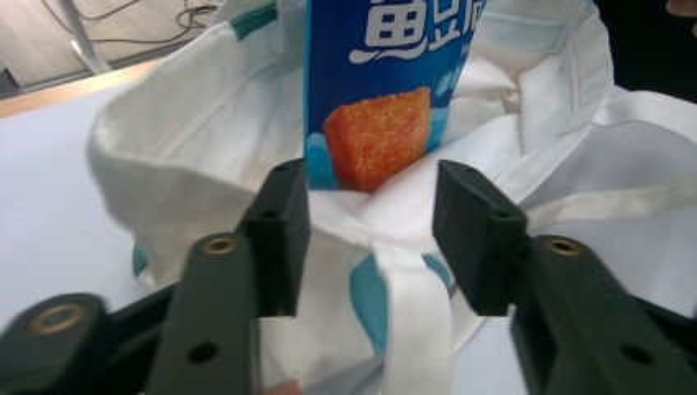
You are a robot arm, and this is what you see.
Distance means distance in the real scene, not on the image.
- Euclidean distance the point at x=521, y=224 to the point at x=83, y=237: 268 mm
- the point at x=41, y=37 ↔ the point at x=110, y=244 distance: 1898 mm
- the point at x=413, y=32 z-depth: 173 mm
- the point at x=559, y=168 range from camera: 341 mm
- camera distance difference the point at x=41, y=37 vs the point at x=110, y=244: 1303 mm
